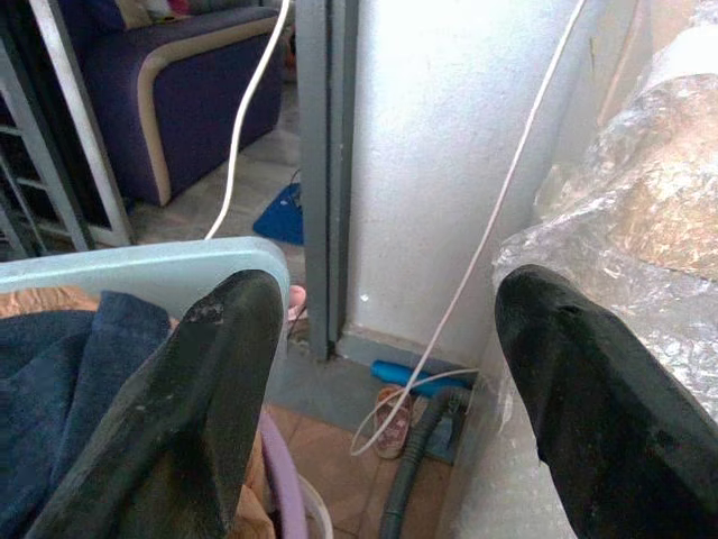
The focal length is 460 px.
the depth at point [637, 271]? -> Roughly 169 millimetres from the viewpoint.
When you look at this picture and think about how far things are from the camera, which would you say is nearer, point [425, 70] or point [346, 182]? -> The nearer one is point [425, 70].
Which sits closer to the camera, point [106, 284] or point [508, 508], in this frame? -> Point [508, 508], by the look of it.
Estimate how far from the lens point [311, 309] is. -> 977 millimetres or so.
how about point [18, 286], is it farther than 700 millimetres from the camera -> Nope
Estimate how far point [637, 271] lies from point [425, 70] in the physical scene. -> Around 589 millimetres, point to point.
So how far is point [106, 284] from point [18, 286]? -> The distance is about 53 millimetres.
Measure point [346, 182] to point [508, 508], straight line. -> Close to 624 millimetres.
